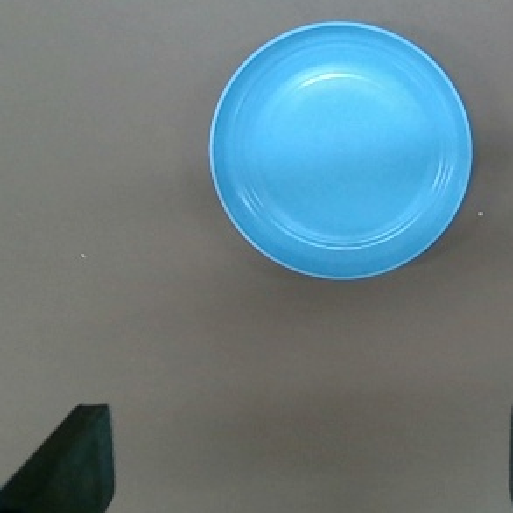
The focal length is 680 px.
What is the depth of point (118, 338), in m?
0.57
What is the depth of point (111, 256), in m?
0.56
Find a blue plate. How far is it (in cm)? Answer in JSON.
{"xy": [340, 133], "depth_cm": 53.0}
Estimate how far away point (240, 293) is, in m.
0.56
